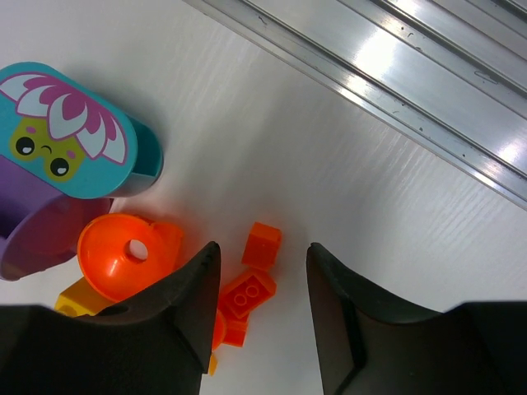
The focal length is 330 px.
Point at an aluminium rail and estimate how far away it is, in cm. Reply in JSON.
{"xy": [395, 58], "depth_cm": 14.7}
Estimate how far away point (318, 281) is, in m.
0.112
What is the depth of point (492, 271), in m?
0.147
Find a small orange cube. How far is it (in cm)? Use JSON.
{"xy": [263, 243], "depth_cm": 14.9}
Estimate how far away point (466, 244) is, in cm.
14.6
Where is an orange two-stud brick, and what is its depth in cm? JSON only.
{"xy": [245, 295], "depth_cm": 15.8}
